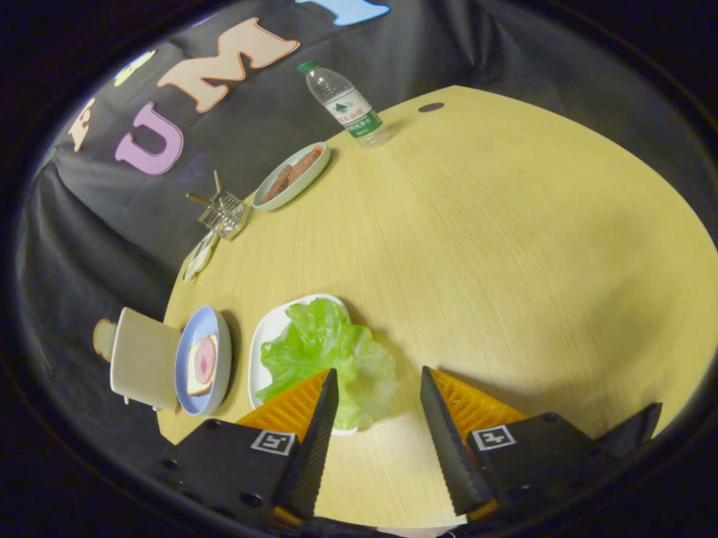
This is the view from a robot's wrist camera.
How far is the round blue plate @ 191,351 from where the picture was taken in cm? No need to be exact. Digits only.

34

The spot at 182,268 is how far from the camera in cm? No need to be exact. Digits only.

83

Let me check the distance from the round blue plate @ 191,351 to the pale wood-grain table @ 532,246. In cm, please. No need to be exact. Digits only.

51

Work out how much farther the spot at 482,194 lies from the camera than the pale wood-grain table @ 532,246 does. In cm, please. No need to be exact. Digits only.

5

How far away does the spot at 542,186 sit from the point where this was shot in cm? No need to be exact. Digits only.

17

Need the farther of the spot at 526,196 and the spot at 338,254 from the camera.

spot at 338,254

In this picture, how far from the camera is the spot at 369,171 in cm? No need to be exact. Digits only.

35

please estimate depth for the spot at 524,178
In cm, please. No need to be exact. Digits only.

19

